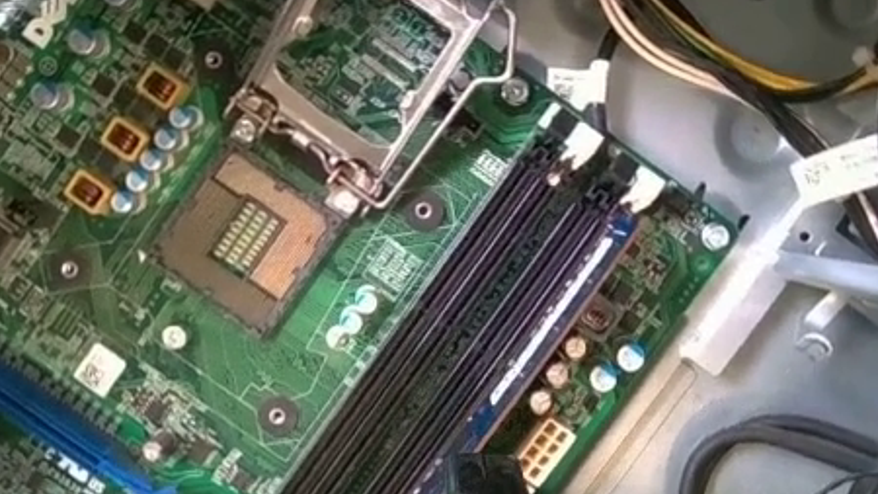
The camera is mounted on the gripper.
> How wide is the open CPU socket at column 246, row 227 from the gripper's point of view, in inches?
Around 1.6 inches across.
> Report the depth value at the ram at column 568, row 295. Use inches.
It's roughly 8.3 inches from the lens.
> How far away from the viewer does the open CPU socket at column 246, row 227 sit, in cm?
Looks like 22.5 centimeters.
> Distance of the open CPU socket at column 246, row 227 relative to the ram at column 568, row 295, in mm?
About 94 millimeters apart.
